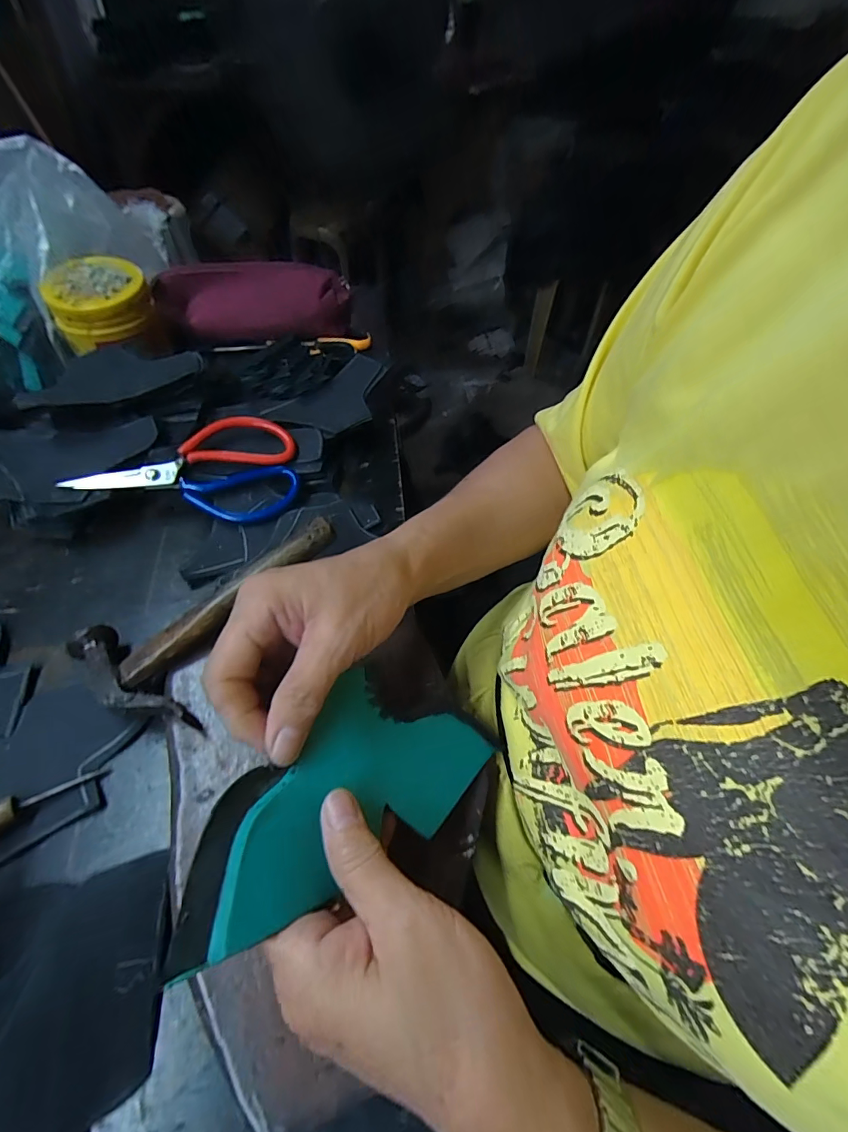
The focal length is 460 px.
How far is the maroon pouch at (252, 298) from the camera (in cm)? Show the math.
Opposite edges: (157, 307), (351, 297)
Physical size ~ 23.2 cm
Apparent size = sqrt((351 - 157)**2 + (307 - 297)**2) = 194 px
Depth = focal length * physical size / apparent size = 460 * 23.2 / 194 = 55.0 cm
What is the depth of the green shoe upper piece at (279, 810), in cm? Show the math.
Opposite edges: (164, 984), (436, 714)
Physical size ~ 18.2 cm
Apparent size = sqrt((436 - 164)**2 + (984 - 714)**2) = 383 px
Depth = focal length * physical size / apparent size = 460 * 18.2 / 383 = 21.9 cm
